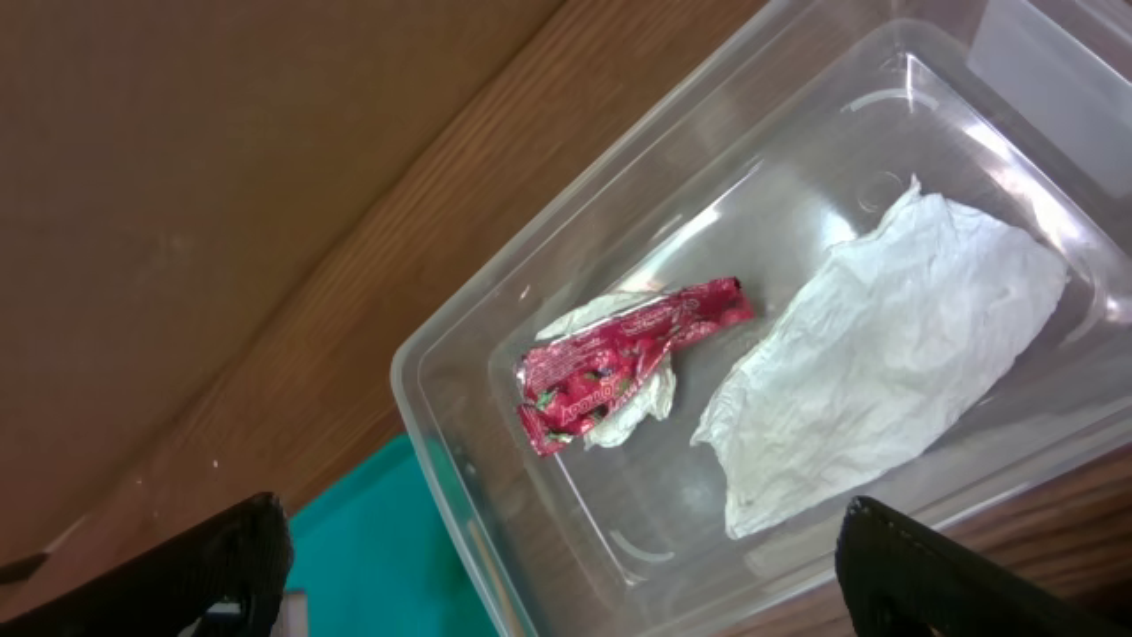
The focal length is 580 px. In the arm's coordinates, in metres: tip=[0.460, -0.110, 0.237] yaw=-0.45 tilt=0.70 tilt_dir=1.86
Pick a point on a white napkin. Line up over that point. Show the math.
White napkin: at (925, 303)
Spot straight below the gripper: (783, 413)
Offset right in the picture: about 0.063 m
Offset up in the picture: about 0.053 m
Picture right, in the arm's axes = (cos(yaw), sin(yaw)) = (cos(-0.45), sin(-0.45)) = (0.900, -0.435)
Picture up, in the arm's axes = (-sin(yaw), cos(yaw)) = (0.435, 0.900)
Move = offset right * picture right + offset up * picture up = 0.063 * (0.900, -0.435) + 0.053 * (0.435, 0.900) = (0.080, 0.020) m
New position = tip + move = (0.460, -0.110) + (0.080, 0.020) = (0.540, -0.090) m
Distance to move = sqrt(0.080^2 + 0.020^2) = 0.082 m
Lined up before moving (within 0.02 m)? 0.082 >= 0.02, so no
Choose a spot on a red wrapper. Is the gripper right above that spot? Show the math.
Red wrapper: at (584, 372)
Spot straight below the gripper: (783, 413)
Offset right in the picture: about -0.099 m
Offset up in the picture: about 0.020 m
Picture right, in the arm's axes = (cos(yaw), sin(yaw)) = (cos(-0.45), sin(-0.45)) = (0.900, -0.435)
Picture up, in the arm's axes = (-sin(yaw), cos(yaw)) = (0.435, 0.900)
Move = offset right * picture right + offset up * picture up = -0.099 * (0.900, -0.435) + 0.020 * (0.435, 0.900) = (-0.080, 0.061) m
New position = tip + move = (0.460, -0.110) + (-0.080, 0.061) = (0.380, -0.049) m
Distance to move = sqrt((-0.080)^2 + 0.061^2) = 0.101 m
Lined up (within 0.02 m)? 0.101 >= 0.02, so no
